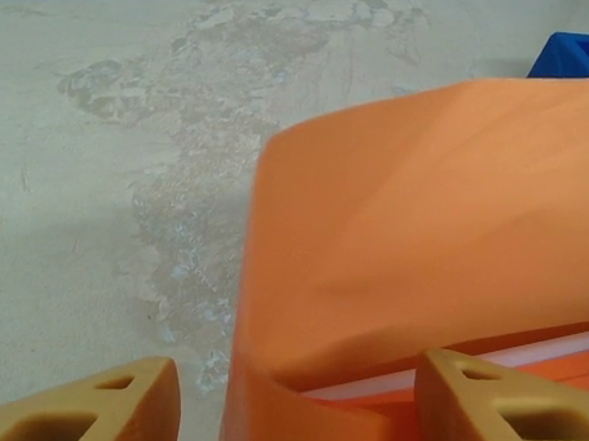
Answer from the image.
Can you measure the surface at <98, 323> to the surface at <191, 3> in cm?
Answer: Around 35.5 cm
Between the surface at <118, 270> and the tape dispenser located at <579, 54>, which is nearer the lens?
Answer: The surface at <118, 270>
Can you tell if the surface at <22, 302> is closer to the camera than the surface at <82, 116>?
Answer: Yes
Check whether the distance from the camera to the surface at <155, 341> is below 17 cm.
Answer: No
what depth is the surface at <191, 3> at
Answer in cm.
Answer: Around 49.1 cm
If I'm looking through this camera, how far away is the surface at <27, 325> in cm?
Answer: Around 25.6 cm
